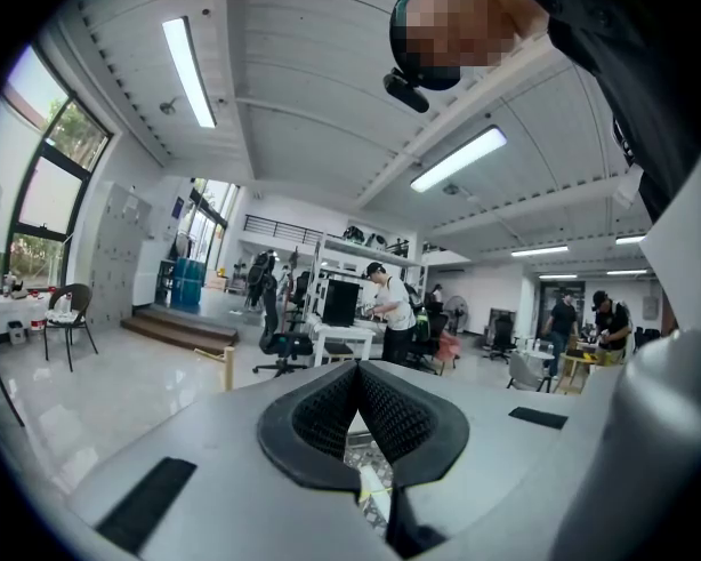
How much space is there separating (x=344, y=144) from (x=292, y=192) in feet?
4.509

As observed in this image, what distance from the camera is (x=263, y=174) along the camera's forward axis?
8.290ft

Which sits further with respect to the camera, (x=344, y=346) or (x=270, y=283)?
(x=344, y=346)

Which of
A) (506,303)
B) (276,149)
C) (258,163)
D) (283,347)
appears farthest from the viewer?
(506,303)

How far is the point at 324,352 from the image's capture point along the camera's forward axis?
2010 millimetres

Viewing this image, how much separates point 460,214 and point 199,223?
22.454ft

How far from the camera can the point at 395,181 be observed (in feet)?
7.744

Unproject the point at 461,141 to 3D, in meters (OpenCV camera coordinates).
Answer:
(1.197, -1.502, 1.349)

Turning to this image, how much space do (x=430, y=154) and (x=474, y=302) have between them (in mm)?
5397

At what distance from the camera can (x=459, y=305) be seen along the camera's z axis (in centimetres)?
400.8

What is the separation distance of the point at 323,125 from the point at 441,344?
11.454 ft

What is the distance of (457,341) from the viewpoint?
9.387 ft

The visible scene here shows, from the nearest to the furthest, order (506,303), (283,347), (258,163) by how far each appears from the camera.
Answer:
(283,347) < (258,163) < (506,303)

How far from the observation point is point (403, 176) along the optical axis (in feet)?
7.274

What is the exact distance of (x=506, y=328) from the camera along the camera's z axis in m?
3.416

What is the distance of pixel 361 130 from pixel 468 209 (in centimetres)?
230.5

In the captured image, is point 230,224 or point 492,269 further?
point 230,224

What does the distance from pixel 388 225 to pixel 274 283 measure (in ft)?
8.719

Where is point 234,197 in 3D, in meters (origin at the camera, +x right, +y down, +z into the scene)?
(-4.710, -3.364, 5.837)

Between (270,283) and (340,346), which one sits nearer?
(270,283)

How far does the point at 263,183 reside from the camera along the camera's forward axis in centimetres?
256.4

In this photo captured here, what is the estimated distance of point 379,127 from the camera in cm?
146.8

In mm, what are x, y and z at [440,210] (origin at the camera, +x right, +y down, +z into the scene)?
(1688, -1313, 2899)
